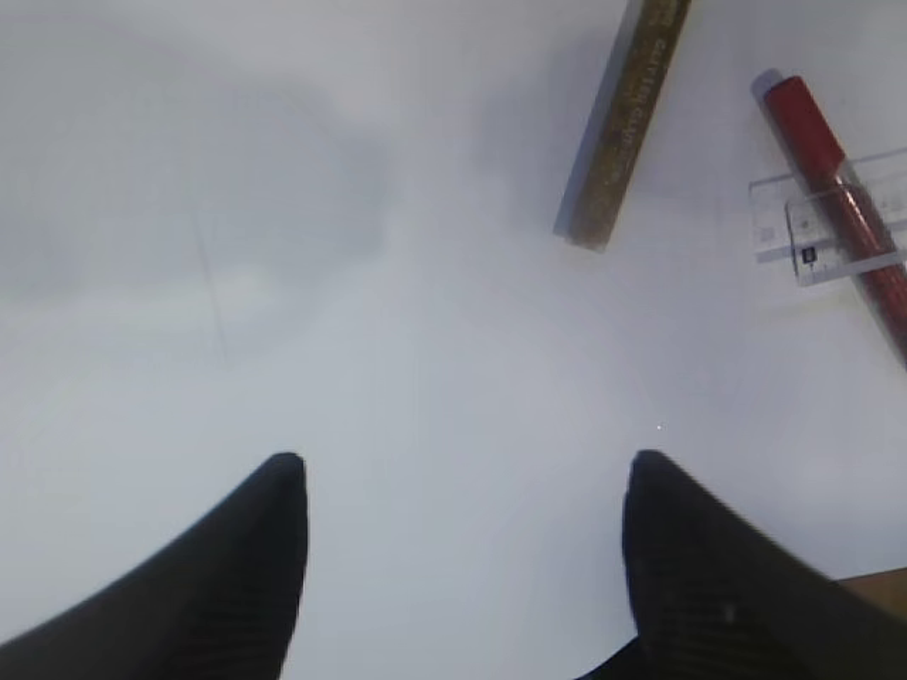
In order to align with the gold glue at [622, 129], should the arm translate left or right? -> right
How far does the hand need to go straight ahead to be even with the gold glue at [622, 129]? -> roughly 133 mm
